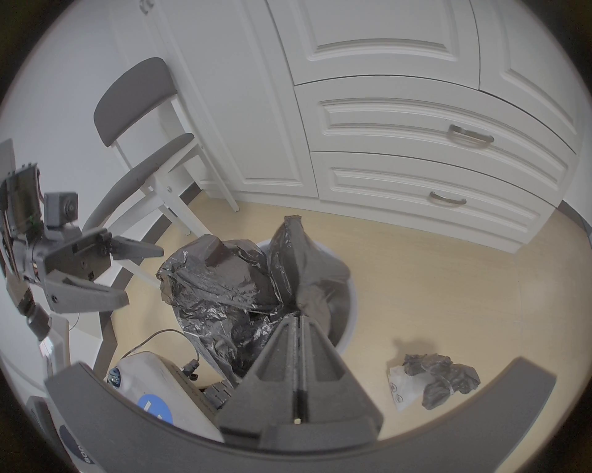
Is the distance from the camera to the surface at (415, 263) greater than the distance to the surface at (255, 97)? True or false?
True
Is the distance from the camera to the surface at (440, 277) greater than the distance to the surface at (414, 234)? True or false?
False
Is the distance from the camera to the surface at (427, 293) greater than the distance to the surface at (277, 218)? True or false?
False
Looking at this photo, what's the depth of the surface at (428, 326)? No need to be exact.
30 cm
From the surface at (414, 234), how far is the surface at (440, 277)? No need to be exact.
17 cm
